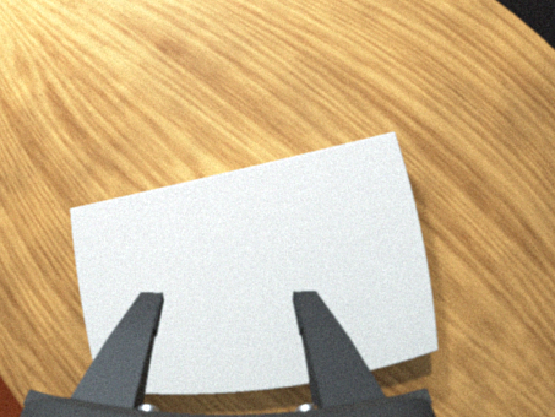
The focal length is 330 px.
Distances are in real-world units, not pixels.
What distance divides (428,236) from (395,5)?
0.544 feet

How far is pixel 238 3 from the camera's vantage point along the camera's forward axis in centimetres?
21.7

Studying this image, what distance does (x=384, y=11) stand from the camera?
20.7cm

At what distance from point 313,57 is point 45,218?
0.23m

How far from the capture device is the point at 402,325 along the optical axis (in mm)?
168

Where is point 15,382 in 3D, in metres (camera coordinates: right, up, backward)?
(-0.220, -0.169, -0.202)

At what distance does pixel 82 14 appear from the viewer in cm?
23.0

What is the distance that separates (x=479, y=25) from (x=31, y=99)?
15.33 inches

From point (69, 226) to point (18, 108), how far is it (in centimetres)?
13.4

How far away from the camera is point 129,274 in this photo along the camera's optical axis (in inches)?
7.15

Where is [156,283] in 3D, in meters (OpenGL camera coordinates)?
(-0.069, -0.045, -0.180)

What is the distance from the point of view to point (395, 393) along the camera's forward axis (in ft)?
0.61

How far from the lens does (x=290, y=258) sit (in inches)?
6.94

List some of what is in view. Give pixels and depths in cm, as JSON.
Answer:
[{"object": "box", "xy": [255, 264], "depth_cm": 17.7}]

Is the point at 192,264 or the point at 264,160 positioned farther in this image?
the point at 264,160

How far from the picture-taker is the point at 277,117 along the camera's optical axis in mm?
206
